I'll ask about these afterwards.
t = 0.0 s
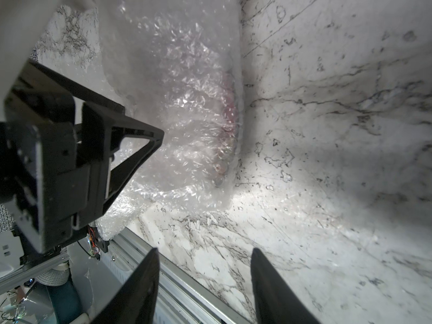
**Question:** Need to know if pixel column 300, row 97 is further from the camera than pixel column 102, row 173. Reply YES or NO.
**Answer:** YES

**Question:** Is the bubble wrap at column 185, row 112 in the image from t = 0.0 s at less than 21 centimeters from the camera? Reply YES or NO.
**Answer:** YES

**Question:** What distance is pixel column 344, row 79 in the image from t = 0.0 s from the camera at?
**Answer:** The camera is 11.5 centimeters from pixel column 344, row 79 in the image from t = 0.0 s.

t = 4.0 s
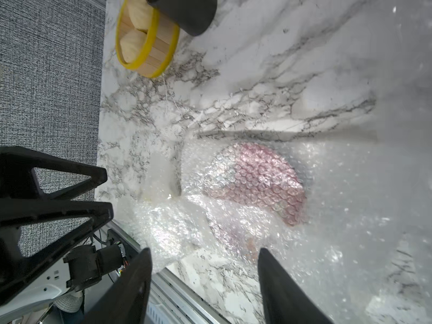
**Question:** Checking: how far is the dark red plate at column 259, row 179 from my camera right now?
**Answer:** 25.2 centimeters or so.

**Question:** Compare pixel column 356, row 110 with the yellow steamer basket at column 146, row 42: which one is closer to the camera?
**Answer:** It looks like pixel column 356, row 110 is nearer.

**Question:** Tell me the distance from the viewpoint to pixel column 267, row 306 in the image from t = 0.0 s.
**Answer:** 7.6 centimeters, roughly.

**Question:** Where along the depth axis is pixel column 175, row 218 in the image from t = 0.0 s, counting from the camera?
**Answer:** 23.6 centimeters.

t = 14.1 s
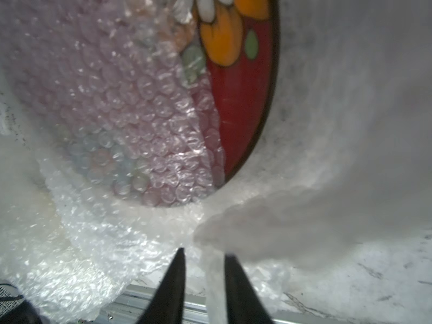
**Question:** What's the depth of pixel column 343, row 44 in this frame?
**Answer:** The camera is 8.2 centimeters from pixel column 343, row 44.

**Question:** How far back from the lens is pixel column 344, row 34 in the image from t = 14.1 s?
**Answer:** Depth: 8.0 centimeters.

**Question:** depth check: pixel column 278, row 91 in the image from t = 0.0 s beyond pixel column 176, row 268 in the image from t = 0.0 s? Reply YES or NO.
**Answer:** NO

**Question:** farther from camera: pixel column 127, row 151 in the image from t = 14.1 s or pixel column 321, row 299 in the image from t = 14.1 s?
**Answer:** I think pixel column 321, row 299 in the image from t = 14.1 s.

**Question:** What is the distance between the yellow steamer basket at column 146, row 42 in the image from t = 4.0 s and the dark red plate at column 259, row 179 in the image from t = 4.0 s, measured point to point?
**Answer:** Looks like 32.4 centimeters.

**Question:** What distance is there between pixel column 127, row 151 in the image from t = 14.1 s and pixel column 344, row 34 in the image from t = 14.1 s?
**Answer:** The distance is about 11.5 centimeters.

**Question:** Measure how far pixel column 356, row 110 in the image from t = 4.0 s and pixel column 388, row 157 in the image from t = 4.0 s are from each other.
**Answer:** Around 5.5 centimeters, point to point.

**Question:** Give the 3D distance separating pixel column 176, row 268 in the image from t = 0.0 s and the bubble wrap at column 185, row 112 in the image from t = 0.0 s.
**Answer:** My estimate is 20.4 centimeters.

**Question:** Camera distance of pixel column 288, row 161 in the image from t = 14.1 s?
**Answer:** 11.1 centimeters from the camera.

